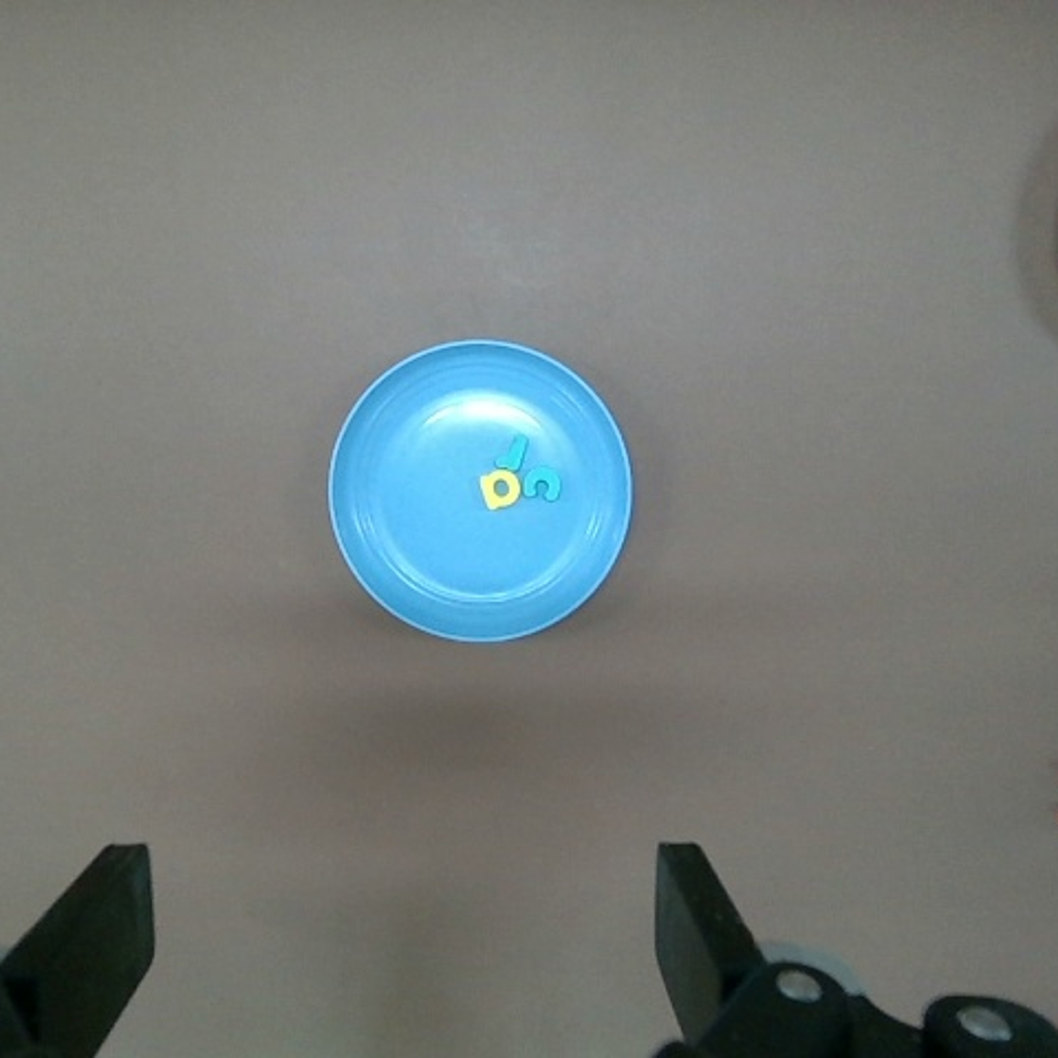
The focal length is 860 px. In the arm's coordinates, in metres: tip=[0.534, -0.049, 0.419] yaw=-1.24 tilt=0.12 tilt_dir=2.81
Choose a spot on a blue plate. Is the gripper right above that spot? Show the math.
Blue plate: at (481, 463)
Where the gripper would land: (491, 517)
Gap right in the image ≈ -0.007 m
Gap up in the image ≈ 0.036 m
Image right, in the arm's axes = (cos(yaw), sin(yaw)) = (cos(-1.24), sin(-1.24)) = (0.325, -0.946)
Image up, in the arm's axes = (-sin(yaw), cos(yaw)) = (0.946, 0.325)
Move = gap right · image right + gap up · image up = -0.007 · (0.325, -0.946) + 0.036 · (0.946, 0.325) = (0.032, 0.018) m
Goal = tip + move = (0.534, -0.049) + (0.032, 0.018) = (0.566, -0.031) m
Distance to move = √(0.032² + 0.018²) = 0.037 m
Lined up (within 0.02 m)? 0.037 ≥ 0.02, so no
